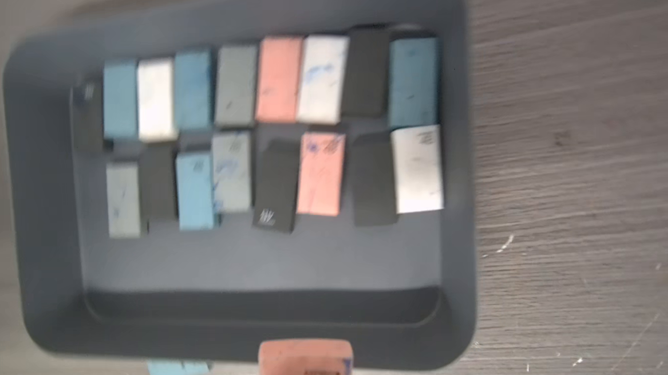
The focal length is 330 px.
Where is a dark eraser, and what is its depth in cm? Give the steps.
Pixel: (370, 155)
Endpoints: (350, 181), (394, 177)
Apparent size = sqrt((394 - 350)^2 + (181 - 177)^2) = 44 px
True size ≈ 2.5 cm
Depth = focal length * true size / apparent size = 330 * 2.5 / 44 = 18.8 cm
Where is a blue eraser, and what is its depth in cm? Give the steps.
Pixel: (412, 65)
Endpoints: (389, 83), (437, 83)
Apparent size = 437 - 389 = 48 px
True size ≈ 2.6 cm
Depth = focal length * true size / apparent size = 330 * 2.6 / 48 = 17.9 cm
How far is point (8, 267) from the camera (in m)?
0.261
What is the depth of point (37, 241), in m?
0.217
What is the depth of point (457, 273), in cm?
18.4
